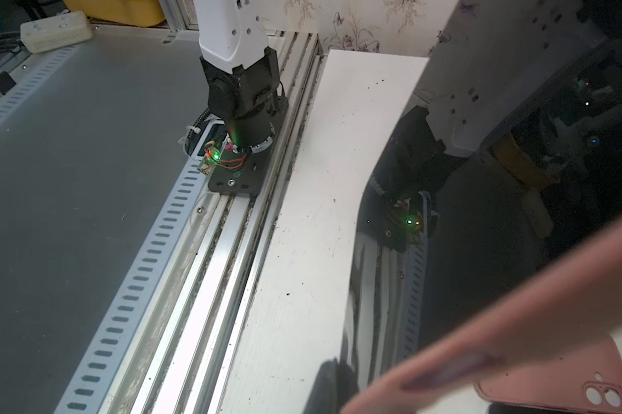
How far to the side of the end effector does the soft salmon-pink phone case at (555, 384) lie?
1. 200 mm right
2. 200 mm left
1
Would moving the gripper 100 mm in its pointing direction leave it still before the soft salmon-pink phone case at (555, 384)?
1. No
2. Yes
2
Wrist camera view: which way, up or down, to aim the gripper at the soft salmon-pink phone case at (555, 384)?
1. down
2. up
1
